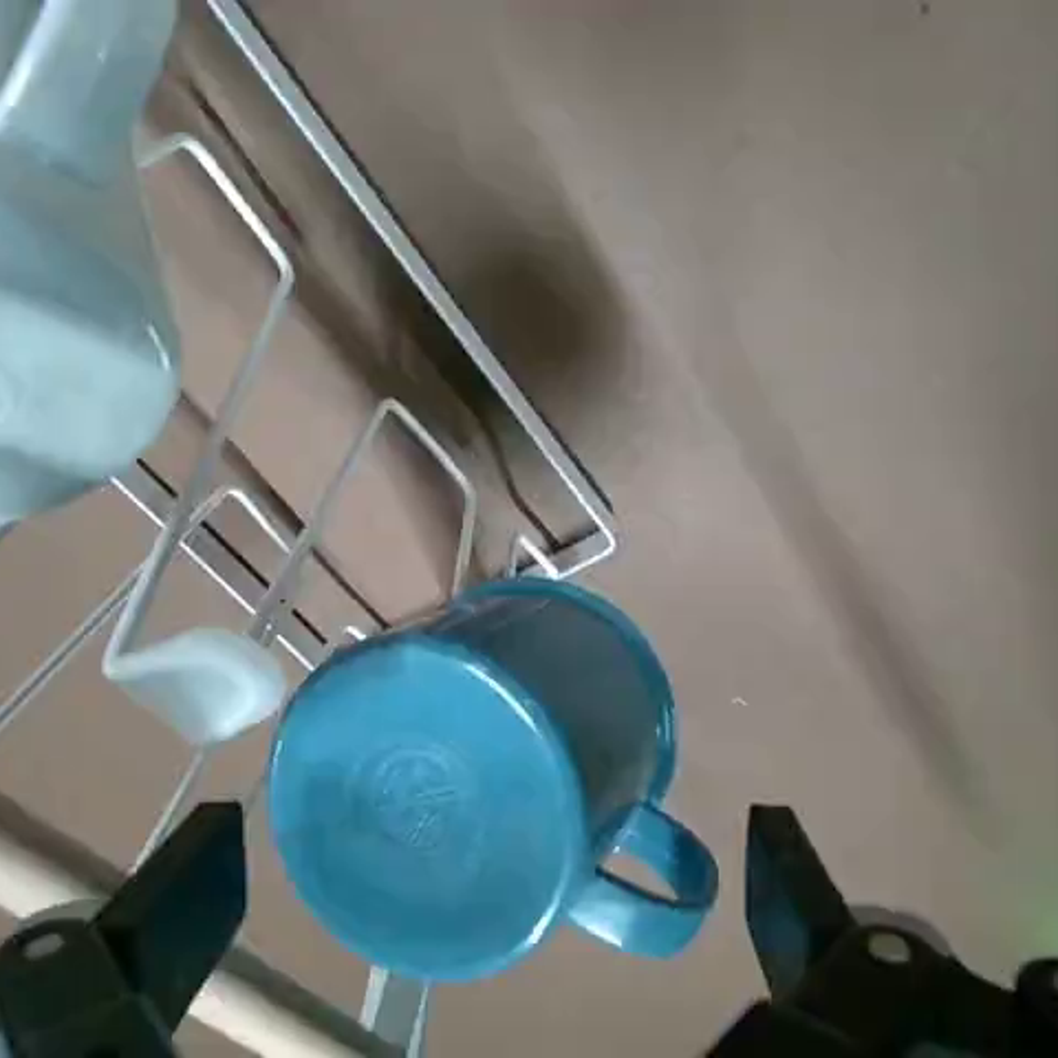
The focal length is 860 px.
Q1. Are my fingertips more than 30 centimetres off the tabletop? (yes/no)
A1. no

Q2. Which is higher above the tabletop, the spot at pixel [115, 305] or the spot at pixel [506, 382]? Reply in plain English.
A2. It's the spot at pixel [115, 305].

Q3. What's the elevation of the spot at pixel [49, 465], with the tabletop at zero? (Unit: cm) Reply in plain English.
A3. Its height is 14.5 centimetres.

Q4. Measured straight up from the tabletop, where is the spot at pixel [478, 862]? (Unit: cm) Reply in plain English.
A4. It's 15.9 centimetres up.

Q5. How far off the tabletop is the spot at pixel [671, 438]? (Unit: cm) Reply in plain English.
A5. It's 0.0 centimetres up.

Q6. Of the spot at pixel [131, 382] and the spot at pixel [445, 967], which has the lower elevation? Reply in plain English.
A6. The spot at pixel [131, 382] is lower.

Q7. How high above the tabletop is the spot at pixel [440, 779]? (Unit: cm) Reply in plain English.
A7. Its height is 15.0 centimetres.

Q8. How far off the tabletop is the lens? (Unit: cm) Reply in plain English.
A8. It's 24.6 centimetres up.

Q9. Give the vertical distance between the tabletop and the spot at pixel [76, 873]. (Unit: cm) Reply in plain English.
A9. It's 16.8 centimetres up.

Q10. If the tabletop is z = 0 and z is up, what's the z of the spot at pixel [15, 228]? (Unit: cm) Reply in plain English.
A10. It's 15.3 centimetres up.

